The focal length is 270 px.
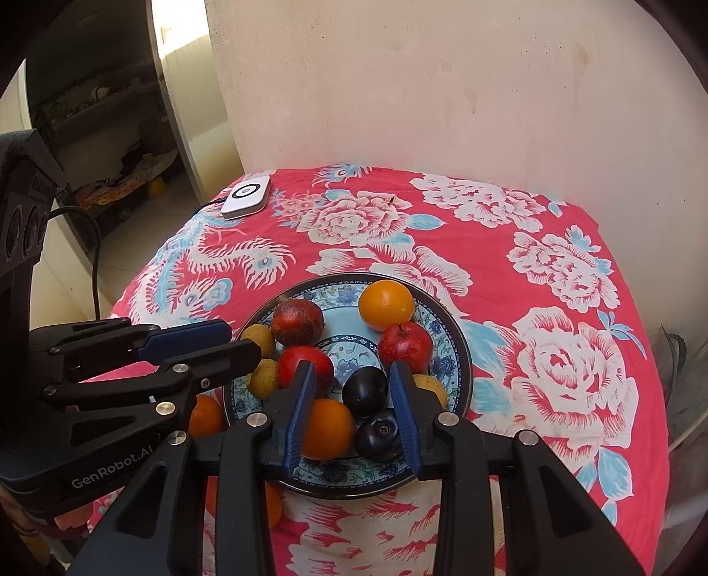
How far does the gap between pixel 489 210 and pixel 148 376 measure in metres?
0.334

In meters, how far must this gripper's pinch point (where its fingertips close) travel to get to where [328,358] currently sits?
0.022

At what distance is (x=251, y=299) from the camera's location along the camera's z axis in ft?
0.712

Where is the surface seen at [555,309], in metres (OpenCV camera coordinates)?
(0.161, 0.009, 0.175)

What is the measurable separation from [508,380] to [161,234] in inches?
82.85

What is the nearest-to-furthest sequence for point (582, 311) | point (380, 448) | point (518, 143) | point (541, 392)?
point (380, 448), point (541, 392), point (582, 311), point (518, 143)

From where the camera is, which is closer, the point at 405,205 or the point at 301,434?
the point at 301,434

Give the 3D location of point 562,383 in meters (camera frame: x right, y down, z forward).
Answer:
(0.137, 0.056, 0.135)

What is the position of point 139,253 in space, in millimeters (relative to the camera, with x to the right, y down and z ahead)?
(-1499, -312, 1442)

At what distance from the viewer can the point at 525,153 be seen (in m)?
0.270

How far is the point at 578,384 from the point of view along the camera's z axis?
0.430 feet

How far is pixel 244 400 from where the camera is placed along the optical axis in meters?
0.148

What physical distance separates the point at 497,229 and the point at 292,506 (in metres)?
0.293

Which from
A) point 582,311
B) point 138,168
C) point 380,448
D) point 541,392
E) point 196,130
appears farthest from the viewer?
point 138,168

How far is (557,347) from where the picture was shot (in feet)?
0.505

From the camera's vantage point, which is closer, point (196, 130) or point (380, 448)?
point (380, 448)

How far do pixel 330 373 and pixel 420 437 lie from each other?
7.6 cm

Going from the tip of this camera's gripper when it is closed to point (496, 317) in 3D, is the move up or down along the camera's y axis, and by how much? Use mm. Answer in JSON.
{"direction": "up", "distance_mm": 23}

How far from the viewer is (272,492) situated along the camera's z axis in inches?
4.10

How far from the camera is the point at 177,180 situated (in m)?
2.341

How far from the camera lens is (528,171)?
0.285 meters

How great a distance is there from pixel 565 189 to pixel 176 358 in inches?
17.79

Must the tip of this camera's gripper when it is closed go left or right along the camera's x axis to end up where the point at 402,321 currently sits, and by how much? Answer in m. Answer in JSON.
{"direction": "right", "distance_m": 0.026}

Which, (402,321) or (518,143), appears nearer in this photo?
(402,321)

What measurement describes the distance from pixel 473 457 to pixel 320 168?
410mm

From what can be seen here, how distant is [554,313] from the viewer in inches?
6.84

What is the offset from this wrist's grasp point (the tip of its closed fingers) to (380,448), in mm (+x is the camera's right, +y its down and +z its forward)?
(10, 30, -22)
